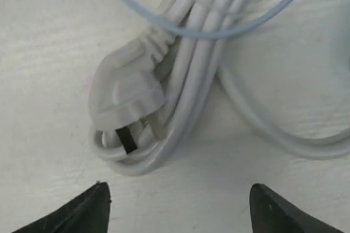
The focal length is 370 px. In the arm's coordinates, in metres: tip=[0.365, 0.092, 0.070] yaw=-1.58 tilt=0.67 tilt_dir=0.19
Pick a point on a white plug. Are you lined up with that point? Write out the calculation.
White plug: at (121, 98)
Spot straight below the gripper: (197, 158)
Gap right in the image ~ -0.028 m
Gap up in the image ~ 0.037 m
Image right, in the arm's axes = (cos(yaw), sin(yaw)) = (cos(-1.58), sin(-1.58)) = (-0.009, -1.000)
Image up, in the arm's axes = (-sin(yaw), cos(yaw)) = (1.000, -0.009)
Move = gap right * image right + gap up * image up = -0.028 * (-0.009, -1.000) + 0.037 * (1.000, -0.009) = (0.037, 0.028) m
New position = tip + move = (0.365, 0.092) + (0.037, 0.028) = (0.402, 0.120) m
Distance to move = sqrt(0.037**2 + 0.028**2) = 0.046 m
Lined up (within 0.02 m)? 0.046 >= 0.02, so no
